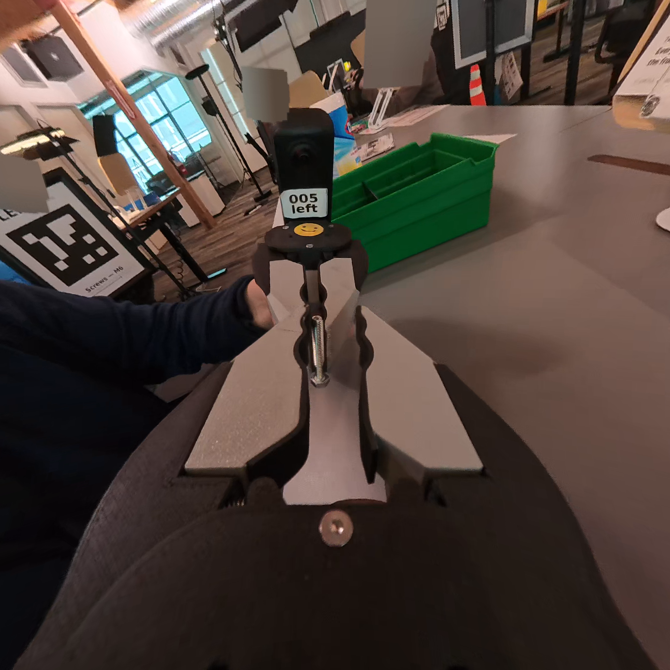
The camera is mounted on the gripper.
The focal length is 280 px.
How far does the spot at pixel (76, 63) lie from the point of view of this shot? Report lengths in cm.
Answer:
426.9
Assess if the spot at pixel (280, 358) is at a larger distance from the camera than the spot at pixel (518, 379). Reply YES or NO.
Answer:
NO
Range to the spot at pixel (586, 314)? Report lengths in cm.
Answer:
25.1
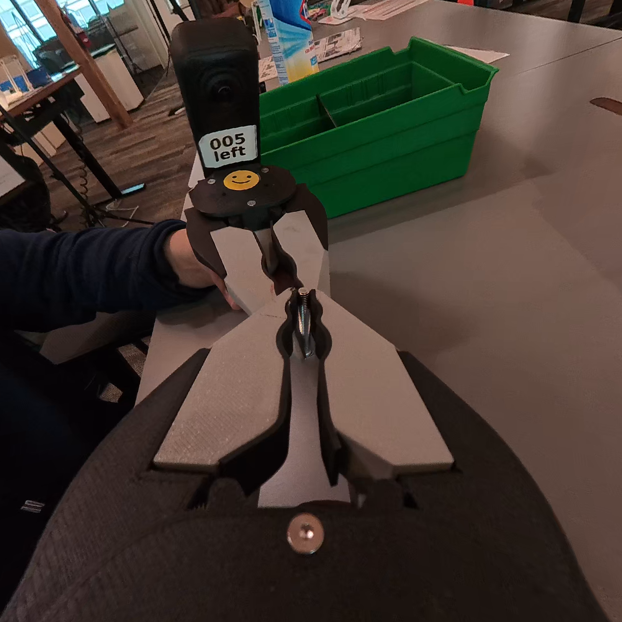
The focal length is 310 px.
How far does the spot at pixel (135, 460) lie from the point of view of this shot? Report lengths in cm.
Answer:
6.2
Assess if the spot at pixel (14, 36) is at a larger distance from the camera than the spot at pixel (54, 174). Reply YES or NO.
Answer:
YES
Range to the spot at pixel (264, 464)? Report lengths in cm.
Answer:
6.9
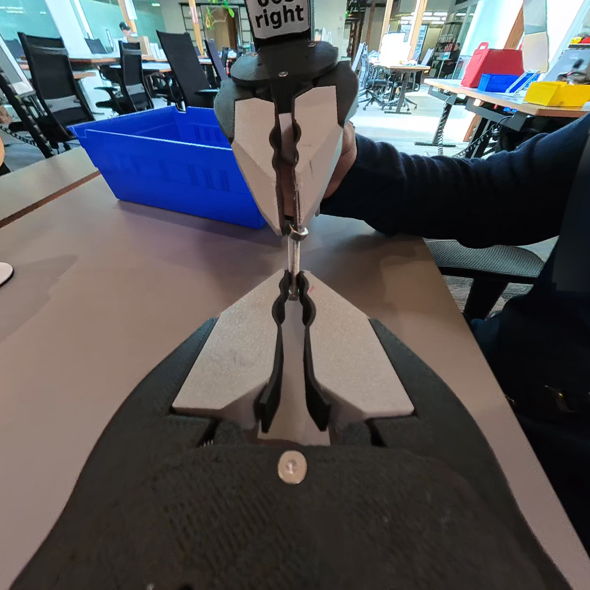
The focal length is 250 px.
How far does the spot at pixel (399, 370) lie from the point of view of this shot? Report lengths in cm.
Answer:
7.5
Assess if the spot at pixel (545, 371) is at a larger distance from the camera than the spot at pixel (123, 211). Reply YES or NO.
Answer:
NO
Range to the spot at pixel (327, 63)? Report lengths in cm.
Answer:
15.5
